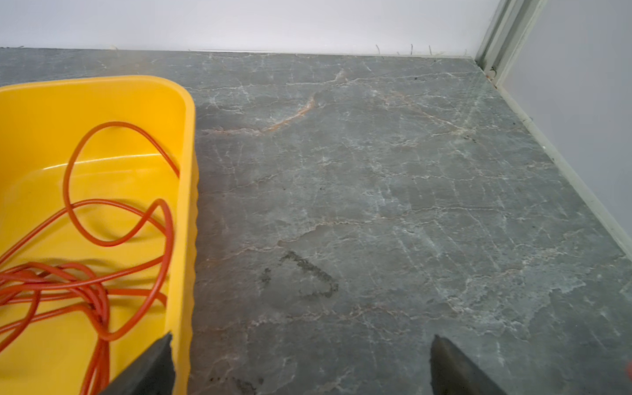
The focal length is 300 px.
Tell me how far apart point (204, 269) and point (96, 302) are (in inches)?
2.30

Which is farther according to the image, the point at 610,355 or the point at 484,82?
the point at 484,82

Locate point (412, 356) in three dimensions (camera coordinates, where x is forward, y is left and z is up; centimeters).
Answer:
(17.1, -5.3, -8.2)

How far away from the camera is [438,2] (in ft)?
1.279

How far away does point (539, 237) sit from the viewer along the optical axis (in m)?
0.227

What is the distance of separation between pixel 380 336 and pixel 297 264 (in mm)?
64

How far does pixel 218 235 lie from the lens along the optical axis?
8.16 inches

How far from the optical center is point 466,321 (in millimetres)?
185

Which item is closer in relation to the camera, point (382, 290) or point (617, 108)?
point (382, 290)

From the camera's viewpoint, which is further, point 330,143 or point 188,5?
point 188,5

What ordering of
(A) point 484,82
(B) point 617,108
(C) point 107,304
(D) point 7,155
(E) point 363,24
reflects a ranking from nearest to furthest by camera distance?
(C) point 107,304 → (D) point 7,155 → (B) point 617,108 → (A) point 484,82 → (E) point 363,24

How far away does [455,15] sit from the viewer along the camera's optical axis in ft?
1.321

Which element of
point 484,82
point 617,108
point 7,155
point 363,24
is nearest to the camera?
point 7,155

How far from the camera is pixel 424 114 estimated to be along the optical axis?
314mm

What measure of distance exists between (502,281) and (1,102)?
353mm

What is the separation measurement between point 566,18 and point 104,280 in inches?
18.95

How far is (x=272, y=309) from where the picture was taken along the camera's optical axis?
0.179 m

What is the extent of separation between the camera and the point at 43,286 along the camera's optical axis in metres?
0.157

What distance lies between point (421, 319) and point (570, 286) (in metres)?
0.105

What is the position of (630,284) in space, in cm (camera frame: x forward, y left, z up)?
(20.9, -20.7, -5.3)

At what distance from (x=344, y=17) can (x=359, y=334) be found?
1.220 feet

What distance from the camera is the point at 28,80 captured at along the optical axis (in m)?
0.313

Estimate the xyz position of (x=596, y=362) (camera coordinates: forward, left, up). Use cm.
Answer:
(17.7, -15.6, -8.6)
